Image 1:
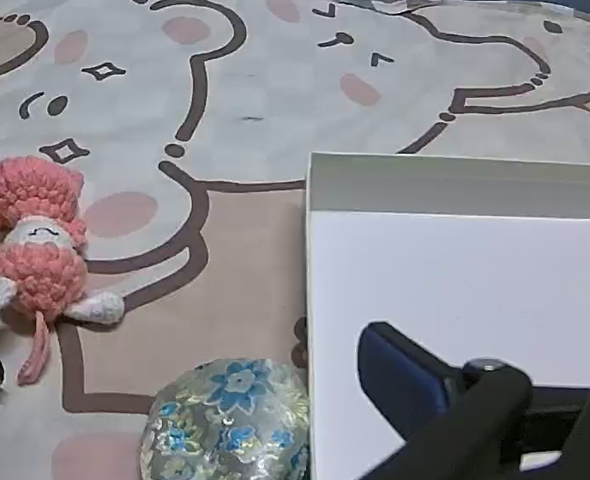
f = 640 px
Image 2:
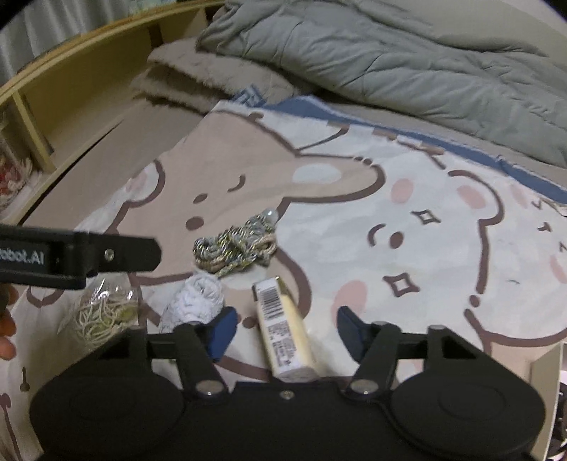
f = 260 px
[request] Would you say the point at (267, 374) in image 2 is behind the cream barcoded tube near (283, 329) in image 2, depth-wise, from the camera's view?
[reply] Yes
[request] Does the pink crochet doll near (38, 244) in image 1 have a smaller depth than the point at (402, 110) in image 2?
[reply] Yes
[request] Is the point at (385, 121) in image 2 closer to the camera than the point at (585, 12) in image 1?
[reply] Yes
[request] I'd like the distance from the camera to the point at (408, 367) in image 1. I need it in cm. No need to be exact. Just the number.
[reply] 11
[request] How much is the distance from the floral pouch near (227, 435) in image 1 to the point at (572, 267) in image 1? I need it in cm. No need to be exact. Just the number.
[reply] 28
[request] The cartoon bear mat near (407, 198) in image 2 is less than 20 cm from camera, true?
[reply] No
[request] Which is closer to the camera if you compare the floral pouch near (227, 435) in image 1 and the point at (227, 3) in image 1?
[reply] floral pouch near (227, 435) in image 1
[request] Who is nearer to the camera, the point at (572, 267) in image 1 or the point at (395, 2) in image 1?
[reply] point at (572, 267) in image 1
